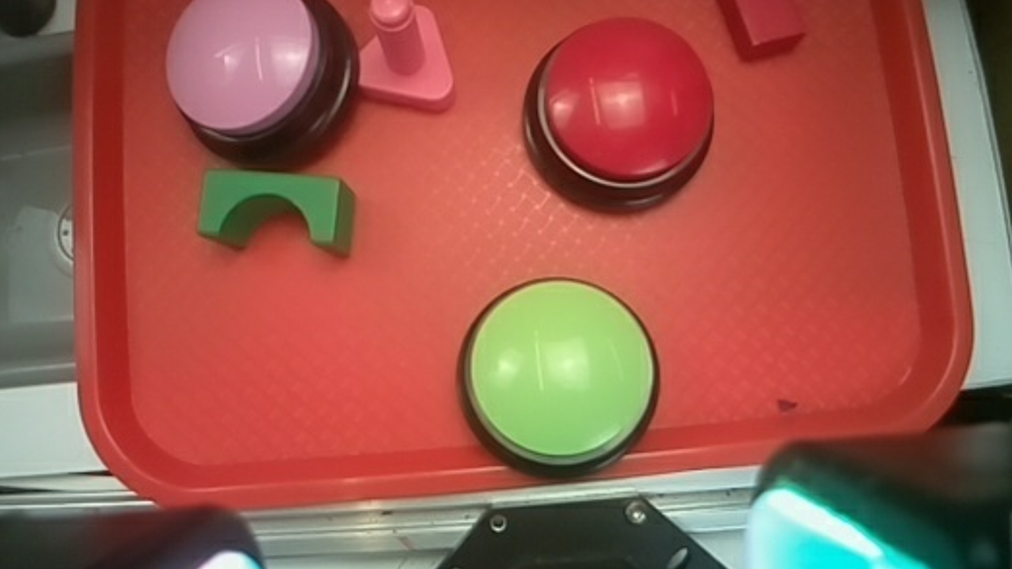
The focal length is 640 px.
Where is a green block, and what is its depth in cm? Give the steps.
Position in the image: (240, 200)
Opposite edges: (201, 206), (352, 217)
Size in the image = √((352 − 201)² + (217 − 206)²) = 151 px
True size ≈ 6.3 cm
Distance = focal length × true size ÷ size in the image = 640 × 6.3 ÷ 151 = 26.7 cm
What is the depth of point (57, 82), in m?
0.300
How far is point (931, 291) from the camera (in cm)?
29.4
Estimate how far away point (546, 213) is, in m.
0.299
